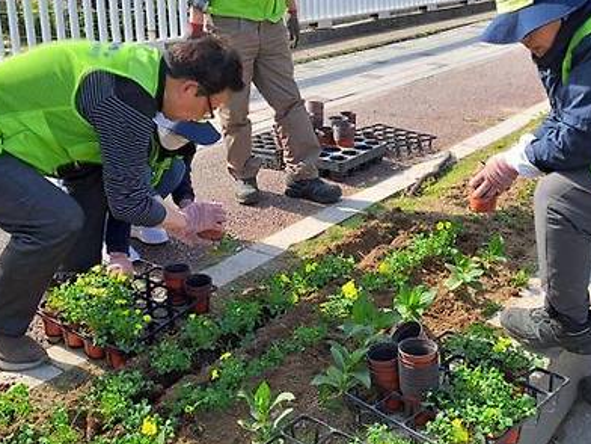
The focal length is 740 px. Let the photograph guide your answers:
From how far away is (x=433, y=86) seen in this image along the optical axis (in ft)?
26.2

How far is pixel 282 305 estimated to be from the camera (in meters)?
3.14

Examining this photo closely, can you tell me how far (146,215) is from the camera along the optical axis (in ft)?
8.71

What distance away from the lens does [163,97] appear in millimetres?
2576

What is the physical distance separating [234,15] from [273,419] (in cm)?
250

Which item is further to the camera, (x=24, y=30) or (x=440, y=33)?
(x=440, y=33)

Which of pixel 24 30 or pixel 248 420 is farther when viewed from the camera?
pixel 24 30

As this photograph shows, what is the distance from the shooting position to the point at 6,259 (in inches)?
103

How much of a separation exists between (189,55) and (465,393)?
1.44 metres

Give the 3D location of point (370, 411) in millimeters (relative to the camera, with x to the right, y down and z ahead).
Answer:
(240, 612, 2459)

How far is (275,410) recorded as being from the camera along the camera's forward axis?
98.0 inches

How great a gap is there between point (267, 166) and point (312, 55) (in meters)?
5.09

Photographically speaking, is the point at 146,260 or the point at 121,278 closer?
the point at 121,278

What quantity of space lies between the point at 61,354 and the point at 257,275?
1020mm

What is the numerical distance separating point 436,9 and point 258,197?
1079cm

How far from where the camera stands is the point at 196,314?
3.03 meters

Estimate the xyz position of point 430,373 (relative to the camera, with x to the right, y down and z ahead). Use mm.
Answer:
(426, 478, 2401)

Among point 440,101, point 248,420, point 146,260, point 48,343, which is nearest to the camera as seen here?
point 248,420

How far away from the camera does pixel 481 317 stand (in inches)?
122

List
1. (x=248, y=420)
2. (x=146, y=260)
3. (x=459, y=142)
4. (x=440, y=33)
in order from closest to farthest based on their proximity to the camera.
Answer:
(x=248, y=420), (x=146, y=260), (x=459, y=142), (x=440, y=33)

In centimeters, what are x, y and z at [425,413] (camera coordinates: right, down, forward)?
(41, 61, 243)

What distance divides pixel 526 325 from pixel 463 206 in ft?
5.06

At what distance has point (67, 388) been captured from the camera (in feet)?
8.69
